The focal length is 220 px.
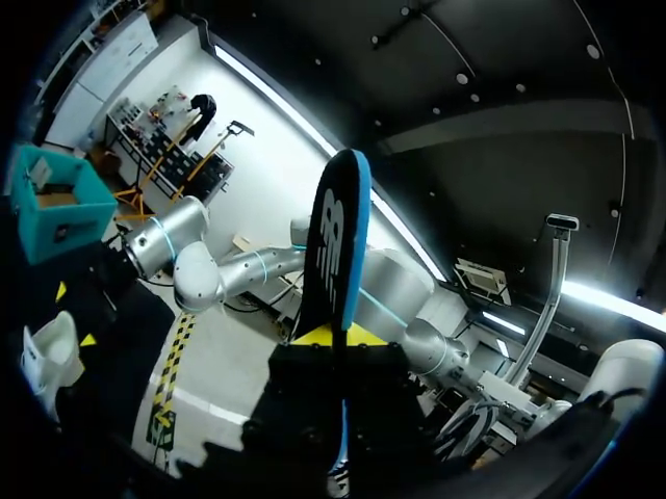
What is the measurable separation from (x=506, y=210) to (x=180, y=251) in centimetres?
329.9

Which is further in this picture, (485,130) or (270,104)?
(270,104)

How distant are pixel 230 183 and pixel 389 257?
2928mm

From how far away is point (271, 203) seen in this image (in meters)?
2.94

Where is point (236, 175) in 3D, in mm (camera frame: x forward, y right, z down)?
(2689, -1384, -960)

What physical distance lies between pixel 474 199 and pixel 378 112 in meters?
1.85

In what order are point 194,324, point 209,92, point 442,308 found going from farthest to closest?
point 442,308
point 209,92
point 194,324

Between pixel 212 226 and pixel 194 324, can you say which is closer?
pixel 194 324

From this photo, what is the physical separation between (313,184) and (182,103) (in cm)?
251.7

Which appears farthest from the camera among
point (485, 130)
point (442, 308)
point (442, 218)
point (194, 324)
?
point (442, 308)

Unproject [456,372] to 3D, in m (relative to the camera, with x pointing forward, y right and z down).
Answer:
(0.430, 0.303, 0.327)

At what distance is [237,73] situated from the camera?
2.35 m

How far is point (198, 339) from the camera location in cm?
150.8

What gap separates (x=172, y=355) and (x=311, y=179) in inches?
109.66

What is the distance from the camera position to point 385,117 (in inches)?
104.49

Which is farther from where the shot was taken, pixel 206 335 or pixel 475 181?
pixel 475 181

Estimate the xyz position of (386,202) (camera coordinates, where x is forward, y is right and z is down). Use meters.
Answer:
(3.184, 0.734, -0.639)

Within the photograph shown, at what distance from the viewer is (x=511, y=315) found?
3194mm

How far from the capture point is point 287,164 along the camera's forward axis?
9.622ft

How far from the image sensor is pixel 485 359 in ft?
14.86

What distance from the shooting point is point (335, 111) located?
271.3 centimetres

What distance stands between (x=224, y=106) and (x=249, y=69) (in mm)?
668

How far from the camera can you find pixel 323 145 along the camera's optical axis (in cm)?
281.6
